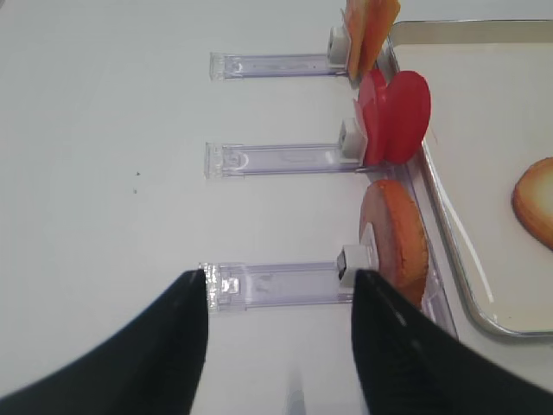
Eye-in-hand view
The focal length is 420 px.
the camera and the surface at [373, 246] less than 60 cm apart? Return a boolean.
true

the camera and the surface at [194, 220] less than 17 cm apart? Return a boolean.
false

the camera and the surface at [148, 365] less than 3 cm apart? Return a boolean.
false

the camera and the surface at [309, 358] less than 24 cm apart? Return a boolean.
false

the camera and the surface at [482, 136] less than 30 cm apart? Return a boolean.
false

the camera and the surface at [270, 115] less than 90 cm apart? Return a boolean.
true

